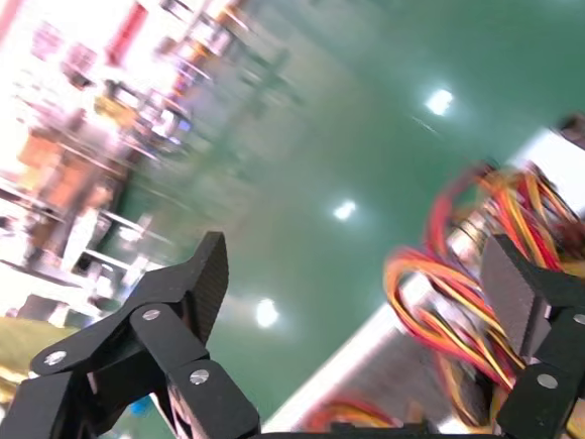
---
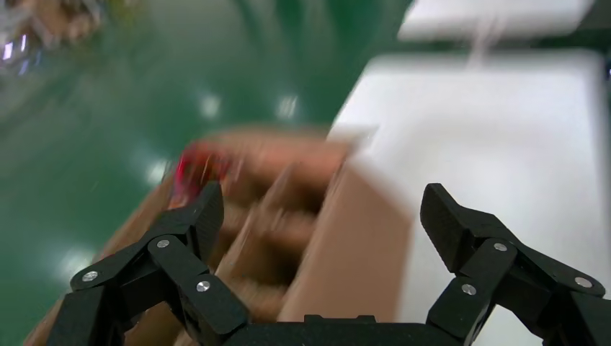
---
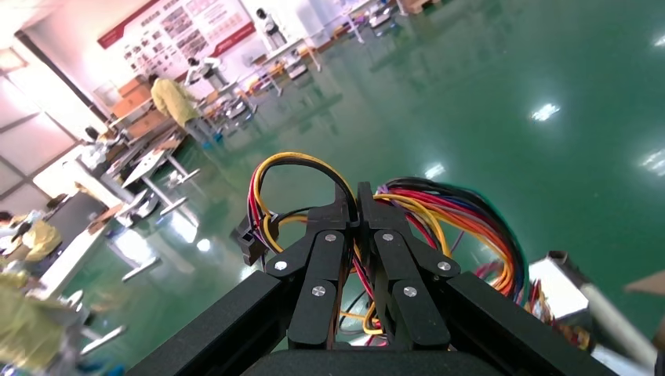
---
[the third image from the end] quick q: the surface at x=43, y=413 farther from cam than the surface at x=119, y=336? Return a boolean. false
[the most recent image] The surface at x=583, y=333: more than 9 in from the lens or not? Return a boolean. true
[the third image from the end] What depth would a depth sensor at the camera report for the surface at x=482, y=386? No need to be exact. 13 in
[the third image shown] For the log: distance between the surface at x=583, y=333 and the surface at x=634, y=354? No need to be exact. 3 in
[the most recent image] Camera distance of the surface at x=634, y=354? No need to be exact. 17 in
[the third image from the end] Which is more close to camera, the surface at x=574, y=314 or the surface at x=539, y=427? the surface at x=539, y=427
